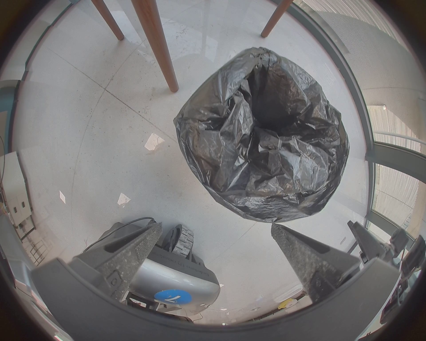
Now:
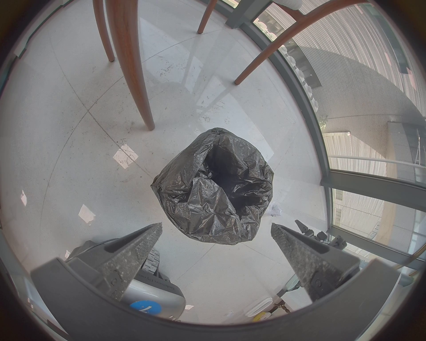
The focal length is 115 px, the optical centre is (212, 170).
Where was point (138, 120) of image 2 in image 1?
[160, 84]
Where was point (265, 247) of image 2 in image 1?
[307, 229]
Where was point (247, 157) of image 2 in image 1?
[308, 88]
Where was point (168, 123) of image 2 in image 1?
[194, 82]
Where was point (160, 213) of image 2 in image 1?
[193, 185]
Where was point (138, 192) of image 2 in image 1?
[167, 164]
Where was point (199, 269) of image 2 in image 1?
[236, 250]
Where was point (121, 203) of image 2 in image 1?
[149, 178]
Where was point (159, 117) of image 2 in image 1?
[183, 78]
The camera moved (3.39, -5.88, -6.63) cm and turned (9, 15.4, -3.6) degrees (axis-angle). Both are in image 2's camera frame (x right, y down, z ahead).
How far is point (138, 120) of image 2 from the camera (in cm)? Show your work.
Match in image 1: (160, 84)
Lens distortion: too large to triangulate
Depth ≈ 34.3 cm
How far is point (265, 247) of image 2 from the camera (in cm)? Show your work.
Match in image 1: (307, 229)
Lens distortion: too large to triangulate
Depth ≈ 68.6 cm
